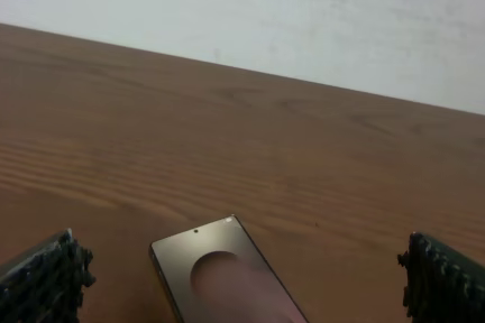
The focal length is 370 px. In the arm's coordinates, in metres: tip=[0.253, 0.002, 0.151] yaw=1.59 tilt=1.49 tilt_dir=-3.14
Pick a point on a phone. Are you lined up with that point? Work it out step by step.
Phone: at (225, 288)
Where the gripper would land, going straight down: below the picture
Gap right in the picture ~ 0.010 m
Gap up in the picture ~ 0.098 m
Picture right, in the arm's axes = (cos(yaw), sin(yaw)) = (cos(1.59), sin(1.59)) = (-0.019, 1.000)
Picture up, in the arm's axes = (-sin(yaw), cos(yaw)) = (-1.000, -0.019)
Move = gap right * picture right + gap up * picture up = 0.010 * (-0.019, 1.000) + 0.098 * (-1.000, -0.019) = (-0.098, 0.008) m
Goal = tip + move = (0.253, 0.002) + (-0.098, 0.008) = (0.155, 0.010) m
Distance to move = sqrt((-0.098)**2 + 0.008**2) = 0.098 m
Lined up (within 0.02 m)? 0.098 >= 0.02, so no
